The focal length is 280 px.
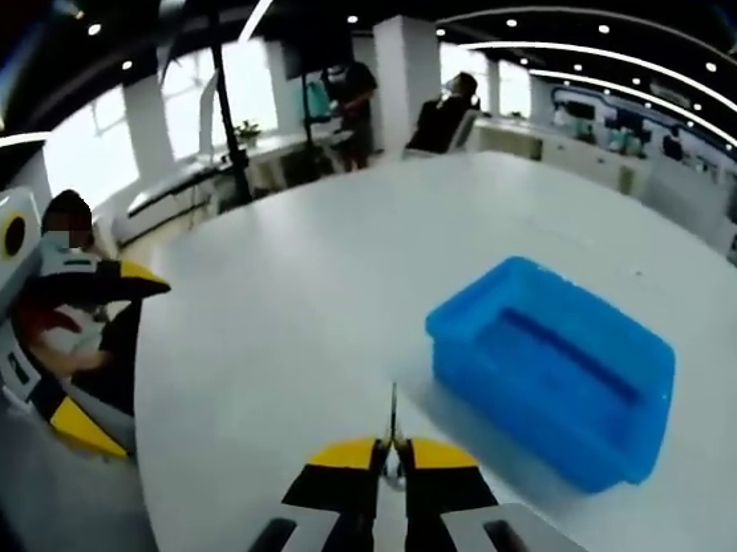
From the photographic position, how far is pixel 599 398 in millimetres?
146

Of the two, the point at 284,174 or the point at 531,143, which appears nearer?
the point at 284,174

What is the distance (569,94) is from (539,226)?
6.011 meters

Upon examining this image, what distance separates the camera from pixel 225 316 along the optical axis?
278 millimetres

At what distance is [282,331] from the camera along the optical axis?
0.825ft

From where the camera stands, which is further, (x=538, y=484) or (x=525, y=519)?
(x=538, y=484)

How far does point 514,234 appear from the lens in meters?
0.368

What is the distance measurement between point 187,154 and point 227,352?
3.856 meters

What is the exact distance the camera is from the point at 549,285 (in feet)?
0.653

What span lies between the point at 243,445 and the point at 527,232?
433 millimetres

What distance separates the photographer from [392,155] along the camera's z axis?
3671 mm

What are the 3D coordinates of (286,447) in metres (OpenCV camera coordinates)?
(-0.057, 0.112, 0.157)

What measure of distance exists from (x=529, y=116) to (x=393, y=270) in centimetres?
614.4

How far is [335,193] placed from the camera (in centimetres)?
58.4

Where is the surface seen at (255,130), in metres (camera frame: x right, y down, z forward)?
(-1.142, -1.465, 2.392)

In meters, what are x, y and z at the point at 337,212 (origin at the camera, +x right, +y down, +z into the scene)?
(-0.053, -0.109, 0.478)

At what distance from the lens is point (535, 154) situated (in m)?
2.872

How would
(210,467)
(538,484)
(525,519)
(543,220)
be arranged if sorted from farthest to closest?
(543,220) > (210,467) > (538,484) > (525,519)

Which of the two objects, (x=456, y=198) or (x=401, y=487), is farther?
(x=456, y=198)

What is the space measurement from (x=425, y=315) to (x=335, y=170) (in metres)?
2.114

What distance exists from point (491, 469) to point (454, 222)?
1.145 feet

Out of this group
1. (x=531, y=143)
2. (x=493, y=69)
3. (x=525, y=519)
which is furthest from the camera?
(x=493, y=69)

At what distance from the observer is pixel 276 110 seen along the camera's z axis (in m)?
3.304
